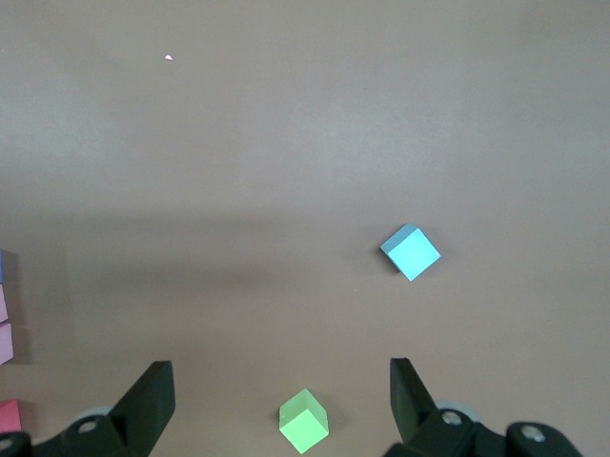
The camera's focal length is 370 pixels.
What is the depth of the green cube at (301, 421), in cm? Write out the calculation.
True size ≈ 8.2 cm
Edges: (284, 435), (322, 406)
Apparent size = sqrt((322 - 284)^2 + (435 - 406)^2) = 48 px
Depth = focal length * true size / apparent size = 370 * 8.2 / 48 = 63.2 cm
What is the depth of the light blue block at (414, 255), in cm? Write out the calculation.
True size ≈ 7.1 cm
Edges: (396, 233), (425, 268)
Apparent size = sqrt((425 - 396)^2 + (268 - 233)^2) = 45 px
Depth = focal length * true size / apparent size = 370 * 7.1 / 45 = 58.4 cm
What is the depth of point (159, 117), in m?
0.579
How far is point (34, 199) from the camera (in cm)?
59.4
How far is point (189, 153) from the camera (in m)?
0.588
